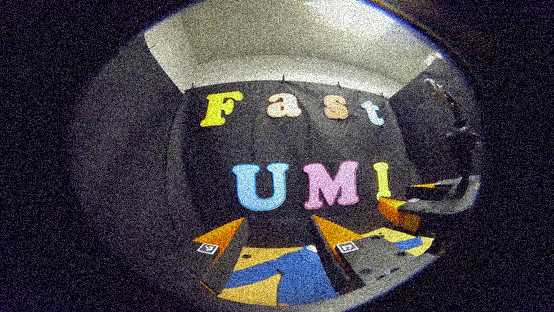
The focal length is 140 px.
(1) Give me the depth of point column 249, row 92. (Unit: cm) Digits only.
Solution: 81.0
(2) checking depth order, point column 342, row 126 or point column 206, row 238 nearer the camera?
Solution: point column 206, row 238
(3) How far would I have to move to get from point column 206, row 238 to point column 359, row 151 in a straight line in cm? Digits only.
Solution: 79.7
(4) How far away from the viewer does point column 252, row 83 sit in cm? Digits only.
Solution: 82.1
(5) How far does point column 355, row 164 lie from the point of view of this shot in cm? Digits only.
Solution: 66.1
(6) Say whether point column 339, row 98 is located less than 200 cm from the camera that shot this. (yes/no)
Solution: Yes
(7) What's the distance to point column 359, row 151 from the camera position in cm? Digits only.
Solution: 67.0
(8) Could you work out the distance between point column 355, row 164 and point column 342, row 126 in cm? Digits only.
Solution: 27.3
